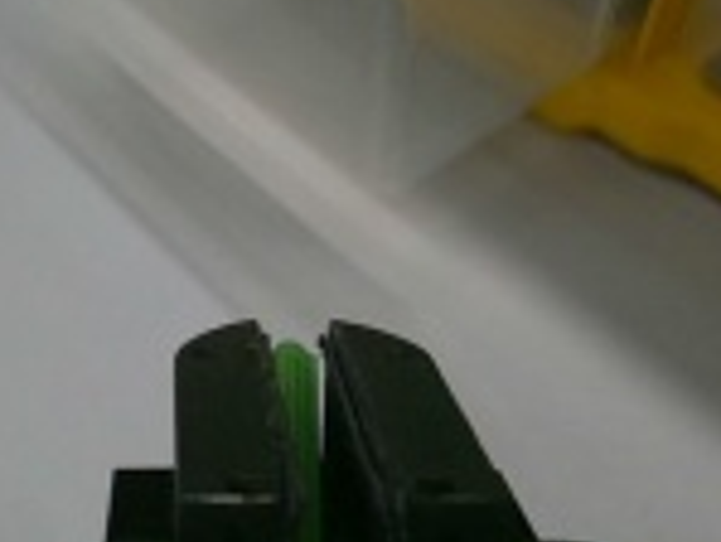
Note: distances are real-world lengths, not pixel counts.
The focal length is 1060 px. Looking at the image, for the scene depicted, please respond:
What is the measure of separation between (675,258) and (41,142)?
16.3cm

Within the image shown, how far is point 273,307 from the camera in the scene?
0.797 feet

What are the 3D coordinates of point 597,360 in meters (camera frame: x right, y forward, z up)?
(0.050, 0.237, -0.020)

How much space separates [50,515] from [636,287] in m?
0.140

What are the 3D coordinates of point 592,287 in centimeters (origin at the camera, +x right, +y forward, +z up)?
(5.2, 25.1, -0.4)

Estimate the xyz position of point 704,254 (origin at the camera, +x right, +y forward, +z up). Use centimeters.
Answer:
(7.8, 25.9, 0.3)

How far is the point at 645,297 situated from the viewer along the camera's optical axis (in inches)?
9.82

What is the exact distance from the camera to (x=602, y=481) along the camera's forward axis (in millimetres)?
216

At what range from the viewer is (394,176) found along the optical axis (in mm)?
231

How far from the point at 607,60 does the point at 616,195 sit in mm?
33

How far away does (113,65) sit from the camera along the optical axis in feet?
0.992

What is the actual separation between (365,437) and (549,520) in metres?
0.134

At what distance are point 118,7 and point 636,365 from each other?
18.8 centimetres

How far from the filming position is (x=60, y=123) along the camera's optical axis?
284mm

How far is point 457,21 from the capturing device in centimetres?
21.0

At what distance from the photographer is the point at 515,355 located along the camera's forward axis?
23.6 cm

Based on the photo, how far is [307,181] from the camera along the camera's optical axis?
0.272 metres
